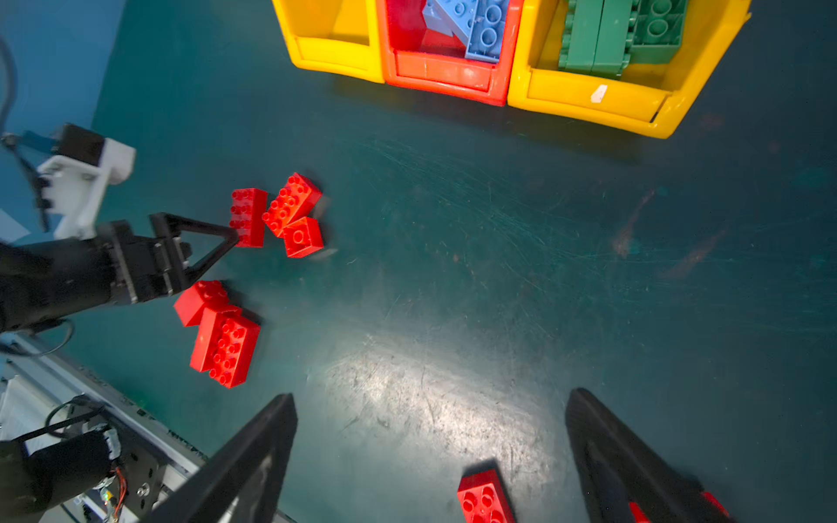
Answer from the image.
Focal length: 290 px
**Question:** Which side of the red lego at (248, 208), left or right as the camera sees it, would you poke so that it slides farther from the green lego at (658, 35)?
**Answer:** Right.

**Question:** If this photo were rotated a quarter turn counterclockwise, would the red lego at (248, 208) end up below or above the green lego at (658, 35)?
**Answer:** Below.

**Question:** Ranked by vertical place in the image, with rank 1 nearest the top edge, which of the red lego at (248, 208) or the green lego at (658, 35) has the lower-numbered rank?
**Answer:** The green lego.

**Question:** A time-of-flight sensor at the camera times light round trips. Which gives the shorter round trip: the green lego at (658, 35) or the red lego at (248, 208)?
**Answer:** The green lego.

